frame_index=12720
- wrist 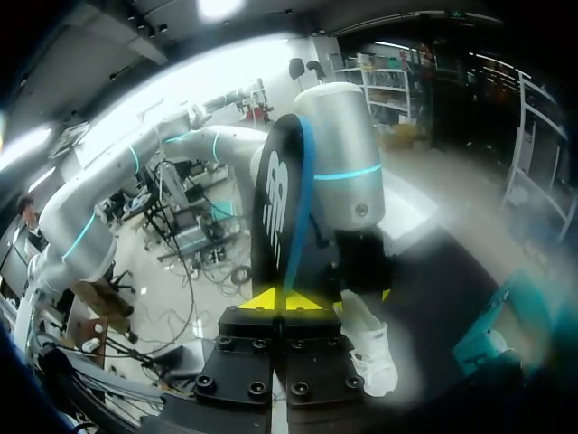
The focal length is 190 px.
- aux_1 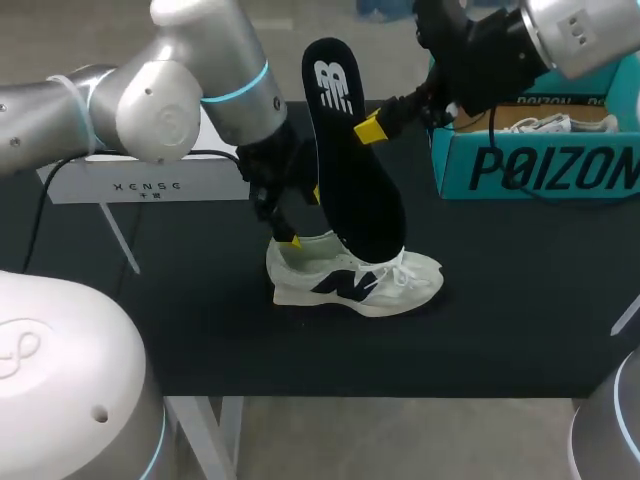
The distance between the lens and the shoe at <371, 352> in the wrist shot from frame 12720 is 0.27 m.
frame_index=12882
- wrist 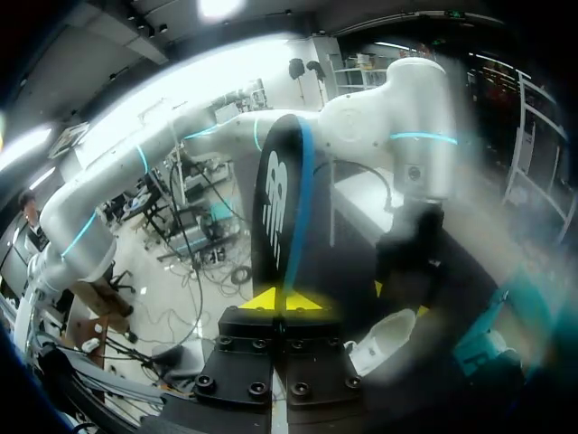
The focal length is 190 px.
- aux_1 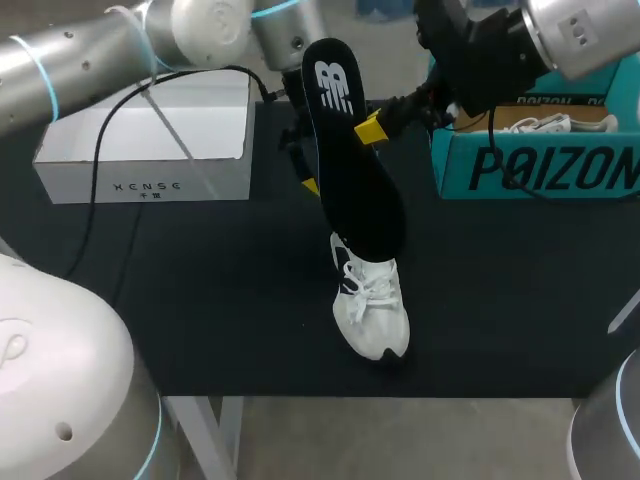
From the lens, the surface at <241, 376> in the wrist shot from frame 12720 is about 0.05 m away.
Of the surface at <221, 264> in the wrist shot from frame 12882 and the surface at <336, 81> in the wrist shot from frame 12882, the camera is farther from the surface at <336, 81> in the wrist shot from frame 12882.
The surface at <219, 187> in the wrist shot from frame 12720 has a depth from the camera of 3.05 m.
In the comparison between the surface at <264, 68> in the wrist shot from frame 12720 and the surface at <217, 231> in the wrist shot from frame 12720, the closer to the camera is the surface at <217, 231> in the wrist shot from frame 12720.
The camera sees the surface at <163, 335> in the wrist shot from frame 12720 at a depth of 1.21 m.
